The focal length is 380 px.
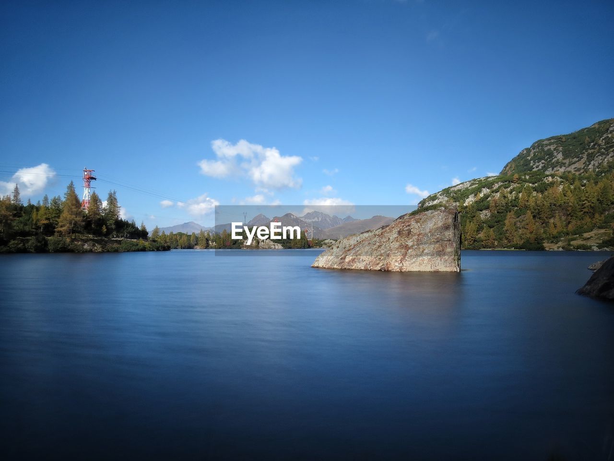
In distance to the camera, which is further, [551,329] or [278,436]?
[551,329]

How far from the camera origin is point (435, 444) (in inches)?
129

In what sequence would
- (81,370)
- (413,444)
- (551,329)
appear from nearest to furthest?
(413,444)
(81,370)
(551,329)

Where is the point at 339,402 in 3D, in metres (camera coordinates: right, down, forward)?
(0.35, 1.84, 4.10)

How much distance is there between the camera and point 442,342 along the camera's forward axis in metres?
6.79

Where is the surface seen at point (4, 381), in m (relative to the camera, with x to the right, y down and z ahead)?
(-3.87, 1.92, 4.89)

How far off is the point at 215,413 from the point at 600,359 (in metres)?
5.59

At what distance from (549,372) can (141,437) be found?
4.96 metres

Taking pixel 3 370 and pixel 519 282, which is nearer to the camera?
pixel 3 370

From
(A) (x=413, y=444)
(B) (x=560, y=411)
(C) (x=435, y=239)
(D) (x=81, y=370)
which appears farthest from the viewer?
(C) (x=435, y=239)

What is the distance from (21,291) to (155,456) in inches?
611

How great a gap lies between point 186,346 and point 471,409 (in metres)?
4.59

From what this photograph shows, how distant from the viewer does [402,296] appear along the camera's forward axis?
12.8 metres

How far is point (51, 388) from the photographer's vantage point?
4.61 m

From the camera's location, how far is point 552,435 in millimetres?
3393

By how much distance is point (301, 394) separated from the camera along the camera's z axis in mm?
4367

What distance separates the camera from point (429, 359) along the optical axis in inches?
225

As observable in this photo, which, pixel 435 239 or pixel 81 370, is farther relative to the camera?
pixel 435 239

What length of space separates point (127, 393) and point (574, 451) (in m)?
4.45

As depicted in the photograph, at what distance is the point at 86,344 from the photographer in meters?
6.78

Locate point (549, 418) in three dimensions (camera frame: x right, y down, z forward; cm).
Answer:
(235, 182, 370)

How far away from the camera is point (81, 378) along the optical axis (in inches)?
196

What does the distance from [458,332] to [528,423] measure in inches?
162
